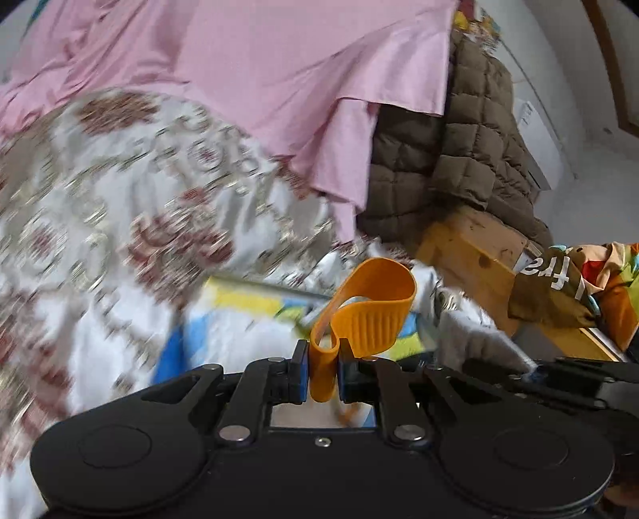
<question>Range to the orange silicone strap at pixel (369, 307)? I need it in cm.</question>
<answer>16.3 cm</answer>
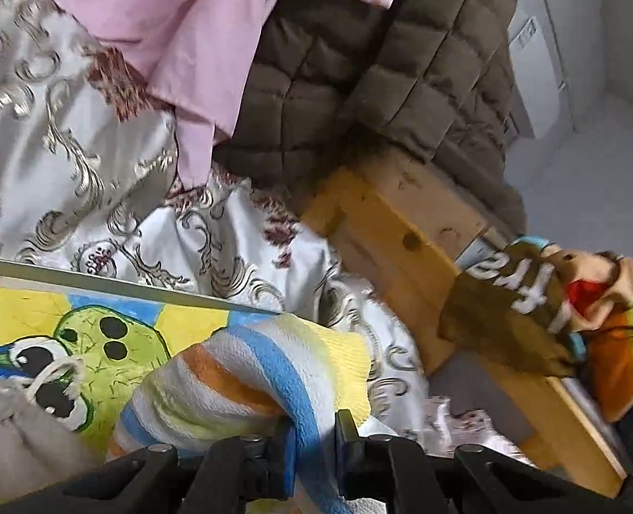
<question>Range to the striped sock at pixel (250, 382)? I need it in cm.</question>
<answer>12.9 cm</answer>
